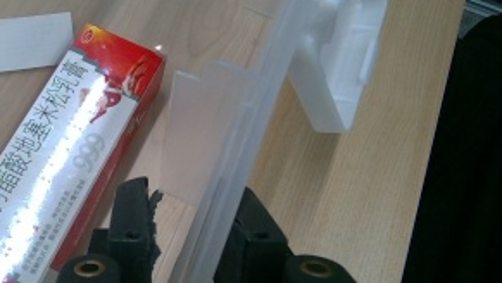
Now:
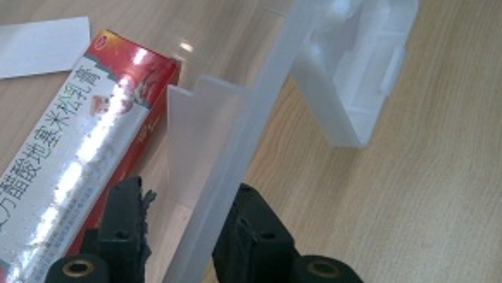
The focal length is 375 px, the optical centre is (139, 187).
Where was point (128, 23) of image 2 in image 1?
[105, 20]
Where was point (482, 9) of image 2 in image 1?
out of view
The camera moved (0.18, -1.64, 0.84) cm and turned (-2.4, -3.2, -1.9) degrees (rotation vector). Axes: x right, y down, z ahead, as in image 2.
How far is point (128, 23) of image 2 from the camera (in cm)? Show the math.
Same point in image 1: (105, 20)
Lens distortion: small
With the camera's turn undone = (105, 20) rotated by (2.4, 3.2, 1.9) degrees = (131, 1)
Shift in y = 1 - 23 = -22 px
Pixels from centre = 1 - 187 = -186 px
Depth = (focal length · move down - pixels from centre · move ahead) / shift = (375 · (-1.64) - (-186) · 0.84) / (-22) = (-615 - (-156.24)) / (-22) = -458.76 / (-22) = 20.9 cm
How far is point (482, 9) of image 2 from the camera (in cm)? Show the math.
Same point in image 1: out of view, so can't triangulate
Depth ≈ 19.9 cm
